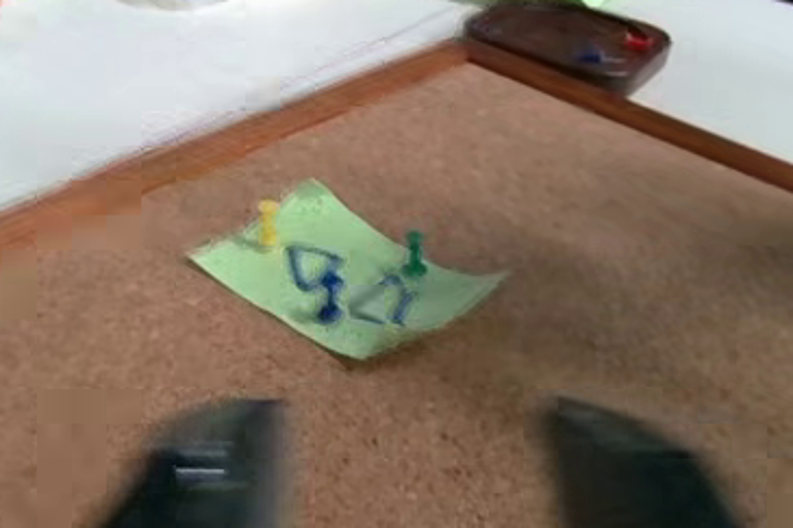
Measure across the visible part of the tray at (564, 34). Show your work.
Real size ≈ 9.1 cm
Edge pixels: (491, 5), (657, 71)
Apparent size = √((657 − 491)² + (71 − 5)²) = 179 px
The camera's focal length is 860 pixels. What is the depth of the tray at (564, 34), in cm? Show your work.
Depth = focal length × real size / apparent size = 860 × 9.1 / 179 = 43.7 cm
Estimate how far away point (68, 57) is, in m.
0.374
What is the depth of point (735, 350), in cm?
23.4
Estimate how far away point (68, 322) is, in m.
0.223
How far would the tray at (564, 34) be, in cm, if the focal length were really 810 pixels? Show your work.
Depth = focal length × real size / apparent size = 810 × 9.1 / 179 = 41.2 cm
